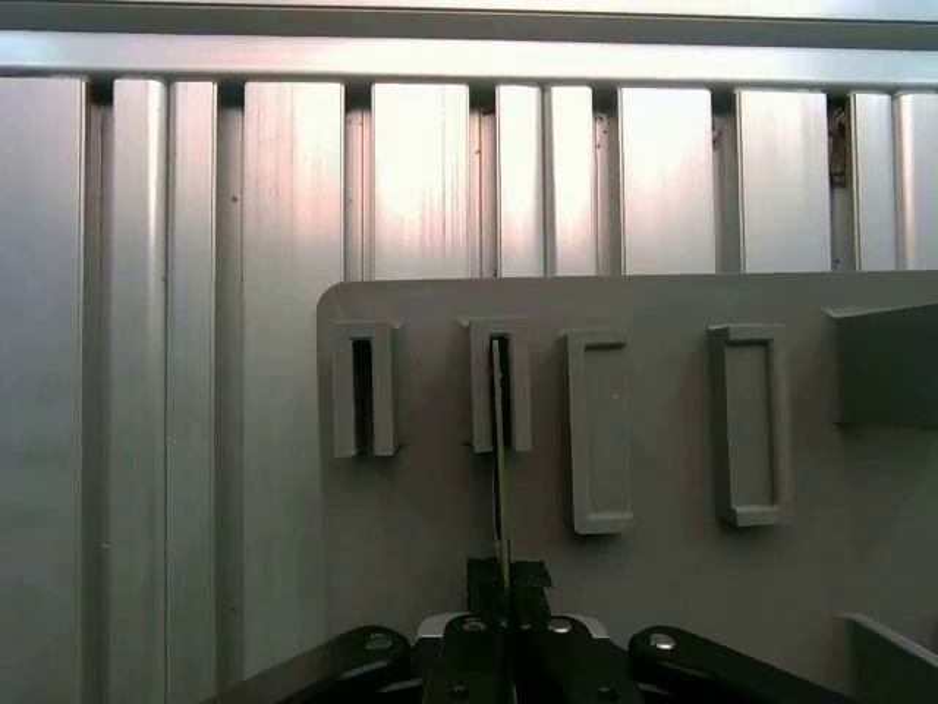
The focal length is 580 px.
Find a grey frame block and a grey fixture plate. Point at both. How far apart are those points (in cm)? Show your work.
Grey frame block: at (735, 402), depth ≈ 17.1 cm
Grey fixture plate: at (839, 541), depth ≈ 18.0 cm
Offset across the image ≈ 5.8 cm
Depth offset = 18.0 - 17.1 = 0.9 cm
Straight-line distance = √(offset across the image² + depth offset²) = √(5.8² + 0.9²) = 5.9 cm
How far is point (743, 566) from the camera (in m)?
0.18
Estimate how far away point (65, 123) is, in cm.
17.9
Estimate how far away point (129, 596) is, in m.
0.17
